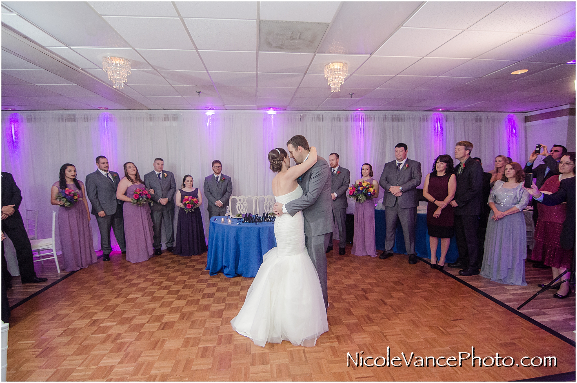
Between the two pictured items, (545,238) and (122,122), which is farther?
(122,122)

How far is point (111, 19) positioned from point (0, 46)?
0.95 meters

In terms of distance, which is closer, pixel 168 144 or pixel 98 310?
pixel 98 310

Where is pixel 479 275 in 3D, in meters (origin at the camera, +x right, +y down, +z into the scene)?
(2.89, 1.28, 4.38)

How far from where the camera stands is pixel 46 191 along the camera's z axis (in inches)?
261

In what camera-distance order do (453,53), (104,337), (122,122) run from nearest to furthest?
(104,337) → (453,53) → (122,122)

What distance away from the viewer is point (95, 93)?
515 centimetres

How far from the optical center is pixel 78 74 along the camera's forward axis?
4078mm

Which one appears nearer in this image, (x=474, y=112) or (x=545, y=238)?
(x=545, y=238)

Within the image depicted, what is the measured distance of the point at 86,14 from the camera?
8.21ft

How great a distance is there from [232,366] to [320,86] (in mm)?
4161

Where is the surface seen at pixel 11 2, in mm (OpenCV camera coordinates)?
(-2239, -1533, 2342)

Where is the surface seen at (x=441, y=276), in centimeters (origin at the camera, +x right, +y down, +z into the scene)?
(231, 130, 439)

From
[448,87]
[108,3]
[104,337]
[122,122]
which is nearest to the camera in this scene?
[108,3]

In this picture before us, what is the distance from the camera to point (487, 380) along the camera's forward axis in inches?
90.6

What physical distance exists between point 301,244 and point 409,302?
1.71m

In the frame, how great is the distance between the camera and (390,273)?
4562 millimetres

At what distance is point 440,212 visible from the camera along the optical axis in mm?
4570

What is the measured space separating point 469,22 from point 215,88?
3645 millimetres

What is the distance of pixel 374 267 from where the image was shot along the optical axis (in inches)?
191

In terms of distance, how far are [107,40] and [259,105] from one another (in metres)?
3.56

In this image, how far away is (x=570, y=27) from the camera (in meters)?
2.86

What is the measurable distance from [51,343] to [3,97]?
4875 mm
